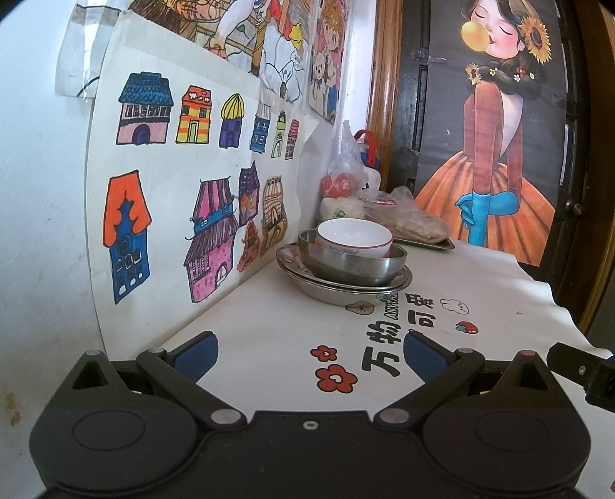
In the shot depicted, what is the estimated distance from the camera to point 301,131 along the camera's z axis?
41.6 centimetres

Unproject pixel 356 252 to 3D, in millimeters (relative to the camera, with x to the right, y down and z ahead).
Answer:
(46, -12, 289)

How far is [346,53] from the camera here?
24.00 inches

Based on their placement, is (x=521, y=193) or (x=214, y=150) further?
(x=521, y=193)

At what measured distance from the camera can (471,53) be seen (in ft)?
2.281

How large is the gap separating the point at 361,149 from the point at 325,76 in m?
0.206

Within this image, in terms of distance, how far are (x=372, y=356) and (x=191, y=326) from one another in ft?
0.516

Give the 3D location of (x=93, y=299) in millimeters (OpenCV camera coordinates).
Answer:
(-128, 21, 133)

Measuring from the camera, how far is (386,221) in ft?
1.883

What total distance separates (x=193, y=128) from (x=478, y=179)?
3.187 ft

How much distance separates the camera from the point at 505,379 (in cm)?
6.3

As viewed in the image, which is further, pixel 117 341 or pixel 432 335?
pixel 432 335

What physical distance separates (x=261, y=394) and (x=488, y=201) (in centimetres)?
101.4

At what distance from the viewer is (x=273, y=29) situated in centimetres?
24.9

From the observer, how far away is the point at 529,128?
0.728 metres

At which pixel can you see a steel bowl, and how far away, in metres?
(354,267), 0.282 metres

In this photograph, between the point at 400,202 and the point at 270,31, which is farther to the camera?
the point at 400,202

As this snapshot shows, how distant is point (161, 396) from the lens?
2.65 inches
